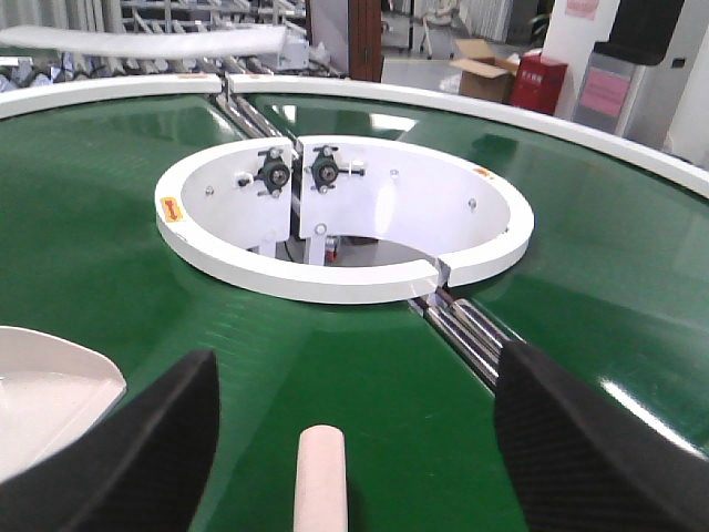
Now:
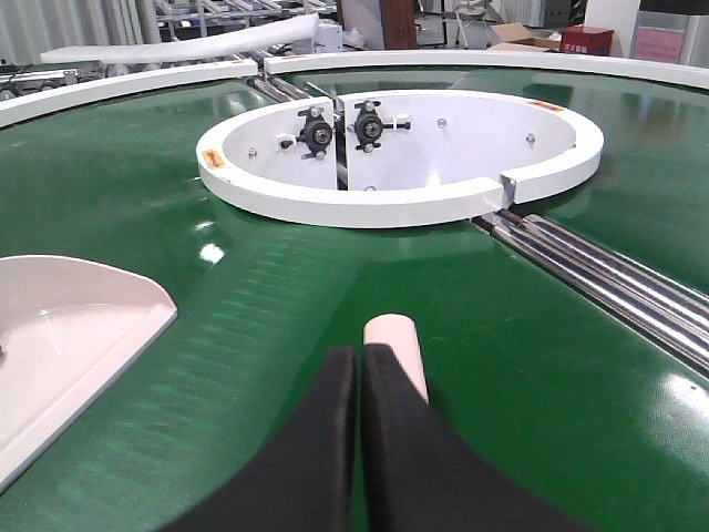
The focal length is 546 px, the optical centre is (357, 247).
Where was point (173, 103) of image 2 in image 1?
[132, 119]
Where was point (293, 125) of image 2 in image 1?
[251, 164]
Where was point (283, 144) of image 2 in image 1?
[240, 182]
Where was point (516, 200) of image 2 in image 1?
[449, 283]
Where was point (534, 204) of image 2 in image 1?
[465, 287]
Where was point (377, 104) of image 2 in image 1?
[335, 149]
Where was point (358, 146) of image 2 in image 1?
[313, 187]
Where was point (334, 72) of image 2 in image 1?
[296, 97]
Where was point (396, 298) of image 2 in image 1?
[331, 385]
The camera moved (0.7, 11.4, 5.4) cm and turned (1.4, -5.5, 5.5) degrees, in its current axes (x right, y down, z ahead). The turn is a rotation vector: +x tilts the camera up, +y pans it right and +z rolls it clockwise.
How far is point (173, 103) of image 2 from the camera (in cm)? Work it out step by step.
In image 1: (132, 119)
Lens distortion: small
Corrected for the turn = (132, 119) rotated by (-1.4, 5.5, -5.5) degrees = (182, 156)
Disparity in y = 156 - 103 = 53 px
Pixels from centre = 156 - 247 = -91 px
Depth = (focal length * move down - pixels from centre * move ahead) / disparity = (546 * 11.4 - (-91) * 5.4) / 53 = (6224.4 - (-491.4)) / 53 = 6715.8 / 53 = 126.7 cm
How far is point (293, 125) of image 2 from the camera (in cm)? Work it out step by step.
In image 1: (251, 164)
Lens distortion: small
Corrected for the turn = (251, 164) rotated by (-1.4, 5.5, -5.5) degrees = (298, 187)
Disparity in y = 187 - 125 = 62 px
Pixels from centre = 187 - 247 = -60 px
Depth = (focal length * move down - pixels from centre * move ahead) / disparity = (546 * 11.4 - (-60) * 5.4) / 62 = (6224.4 - (-324)) / 62 = 6548.4 / 62 = 105.6 cm
